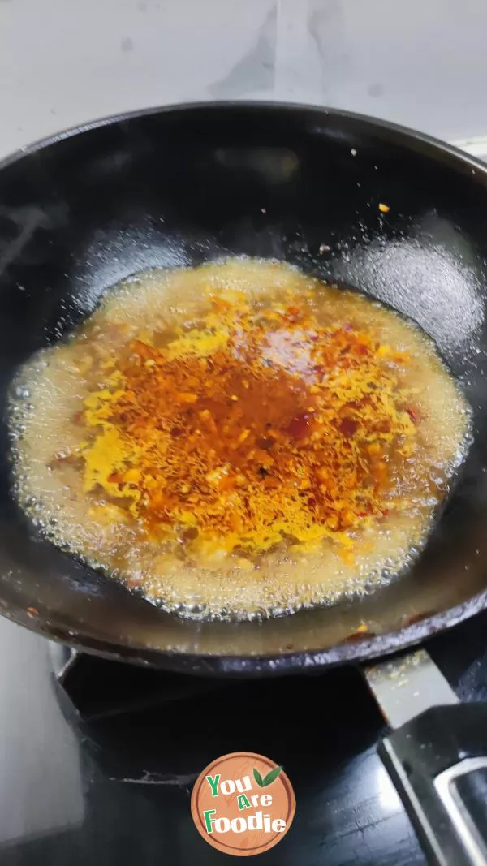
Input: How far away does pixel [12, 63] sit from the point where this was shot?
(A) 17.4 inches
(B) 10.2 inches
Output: A
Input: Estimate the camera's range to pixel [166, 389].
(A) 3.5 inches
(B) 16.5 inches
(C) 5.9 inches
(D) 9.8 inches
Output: B
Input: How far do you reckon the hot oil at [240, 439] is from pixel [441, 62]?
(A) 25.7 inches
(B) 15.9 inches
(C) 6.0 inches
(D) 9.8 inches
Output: D
